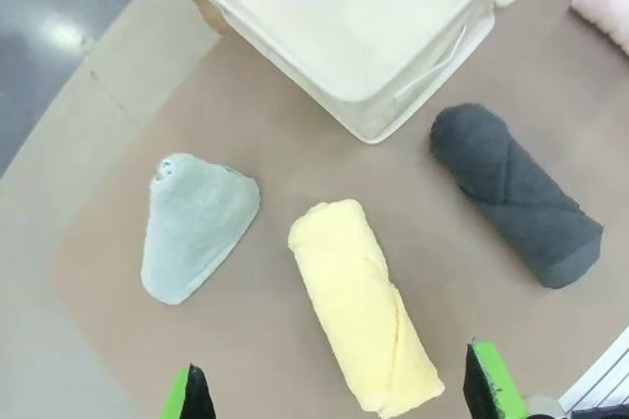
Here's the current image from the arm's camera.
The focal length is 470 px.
- Which side edge of the image, left or right, would the light teal terry towel at (202, 203) reach if pushed sideways along the longest route out?
- right
- Placing a thin print of this photo face up on a lightbox and looking down, which side would the light teal terry towel at (202, 203) appear on: left or right?
- left
